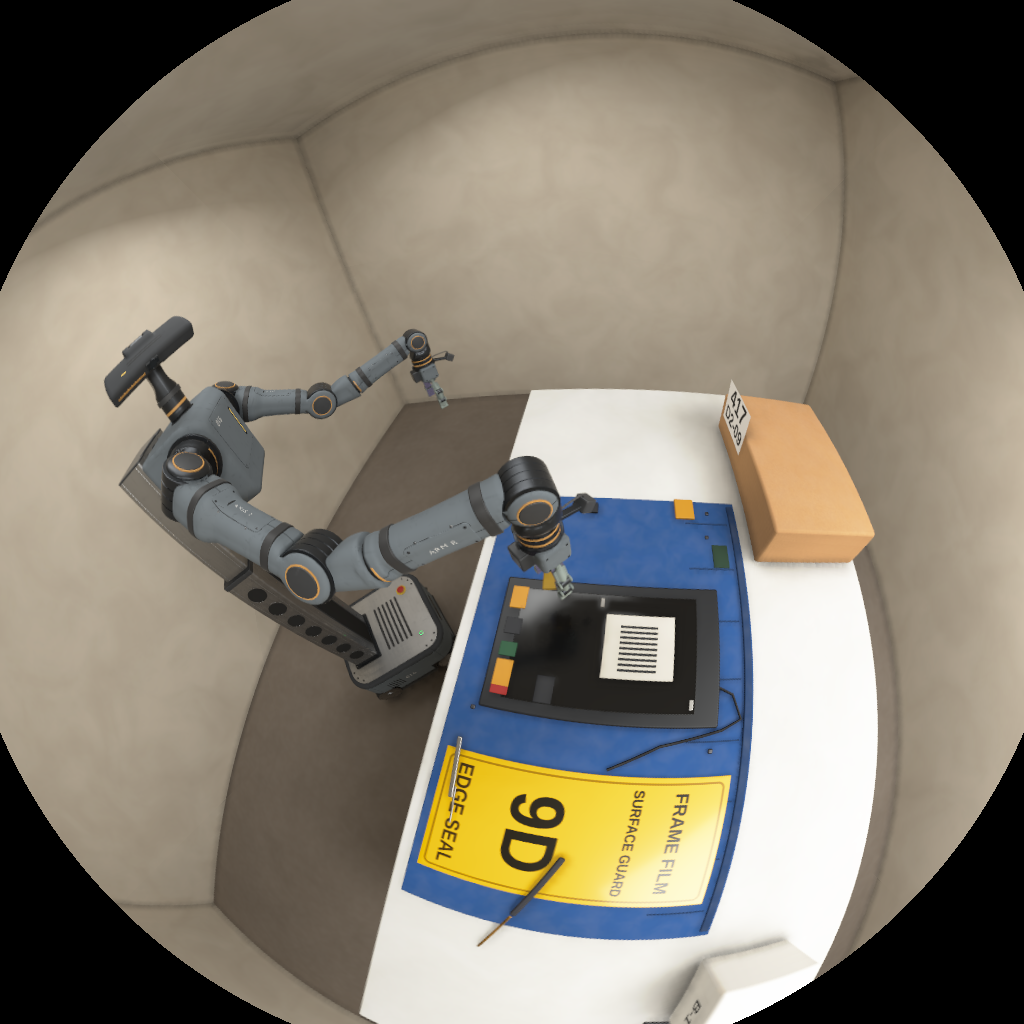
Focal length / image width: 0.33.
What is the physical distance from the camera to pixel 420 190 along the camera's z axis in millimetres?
1349

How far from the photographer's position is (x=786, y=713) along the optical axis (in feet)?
1.365

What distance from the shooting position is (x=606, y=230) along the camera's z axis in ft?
4.675

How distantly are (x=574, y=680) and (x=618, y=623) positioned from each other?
0.462 ft

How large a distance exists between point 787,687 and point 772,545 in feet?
1.001

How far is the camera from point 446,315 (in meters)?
2.108

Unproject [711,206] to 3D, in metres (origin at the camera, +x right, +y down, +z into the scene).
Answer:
(1.134, -1.736, 1.093)

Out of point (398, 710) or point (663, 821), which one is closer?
point (663, 821)

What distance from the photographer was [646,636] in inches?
22.92

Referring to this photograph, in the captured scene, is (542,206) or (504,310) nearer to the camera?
(542,206)

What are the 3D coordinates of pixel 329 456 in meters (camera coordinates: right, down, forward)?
(-1.253, -0.381, 2.054)

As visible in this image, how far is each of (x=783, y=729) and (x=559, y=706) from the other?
0.465 meters

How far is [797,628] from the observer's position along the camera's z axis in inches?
20.08

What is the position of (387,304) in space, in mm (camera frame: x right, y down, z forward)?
(-937, -1562, 2077)

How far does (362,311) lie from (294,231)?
89.8 cm

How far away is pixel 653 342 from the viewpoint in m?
1.950

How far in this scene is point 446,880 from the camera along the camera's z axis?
343 mm

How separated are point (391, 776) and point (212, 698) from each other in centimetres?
109.7

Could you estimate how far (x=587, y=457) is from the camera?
93.8 cm

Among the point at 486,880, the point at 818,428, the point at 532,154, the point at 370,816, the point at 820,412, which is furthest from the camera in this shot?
the point at 820,412

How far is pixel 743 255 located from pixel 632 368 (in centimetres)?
116.6

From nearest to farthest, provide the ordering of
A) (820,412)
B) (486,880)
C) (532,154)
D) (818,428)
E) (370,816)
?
(486,880), (818,428), (370,816), (532,154), (820,412)
